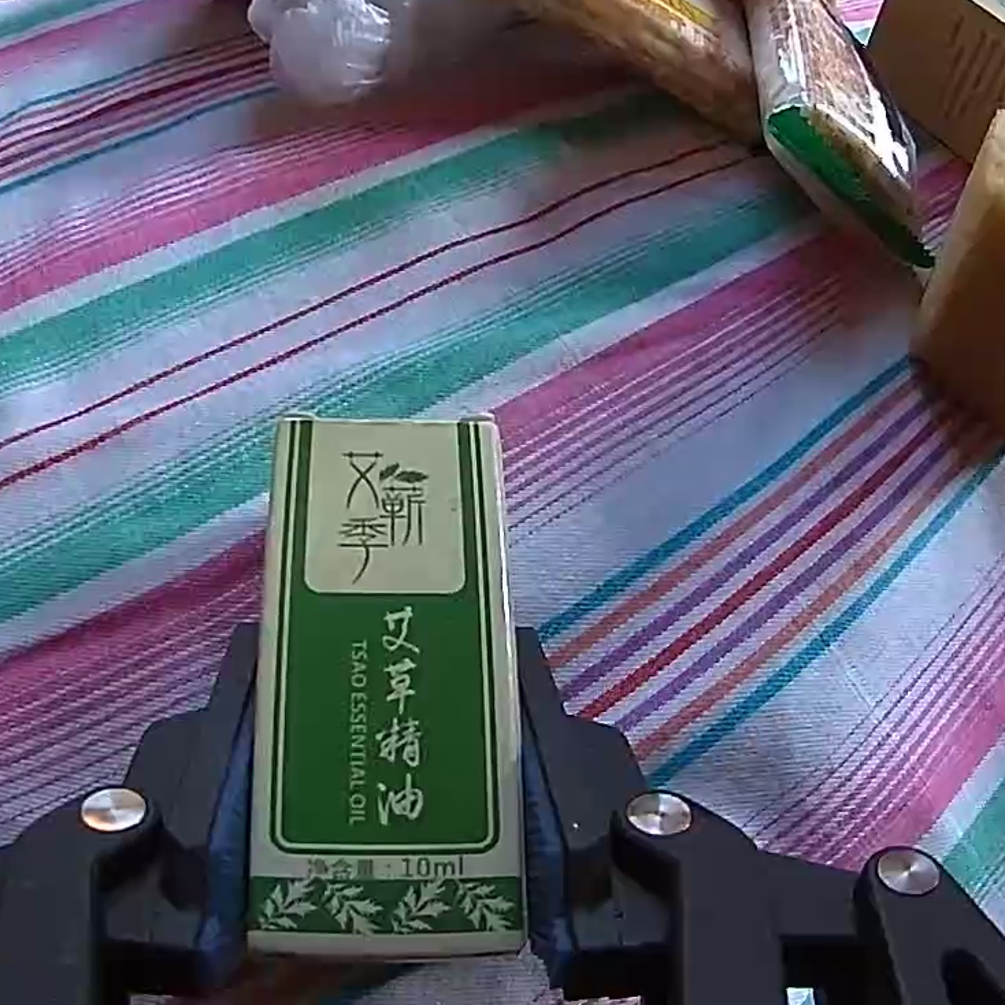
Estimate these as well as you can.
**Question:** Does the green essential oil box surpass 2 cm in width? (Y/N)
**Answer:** Y

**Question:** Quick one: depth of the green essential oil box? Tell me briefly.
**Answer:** I'd estimate 9.3 cm.

